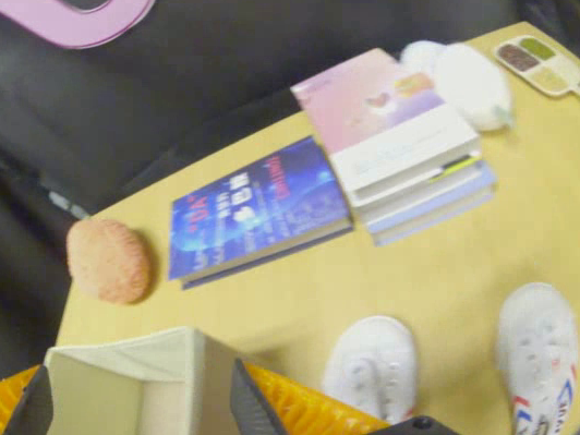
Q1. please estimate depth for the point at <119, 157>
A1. about 28.5 inches

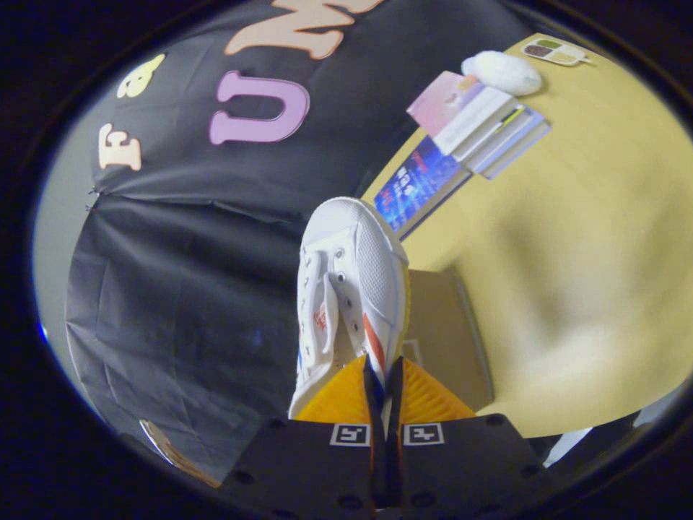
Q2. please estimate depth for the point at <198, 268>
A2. about 29.5 inches

